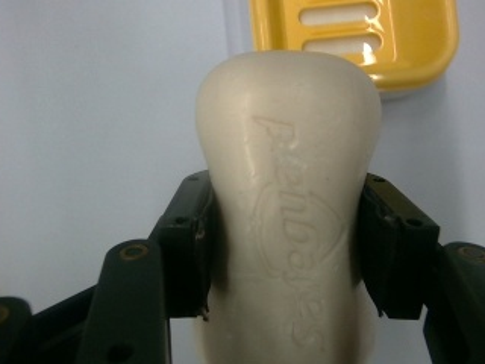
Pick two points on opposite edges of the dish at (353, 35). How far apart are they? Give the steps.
Physical size ≈ 9.2 cm
Opposite edges: (255, 46), (456, 46)
Size in the image = 456 - 255 = 201 px
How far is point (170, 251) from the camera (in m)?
0.069
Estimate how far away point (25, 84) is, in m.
0.188
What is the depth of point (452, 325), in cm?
6.1
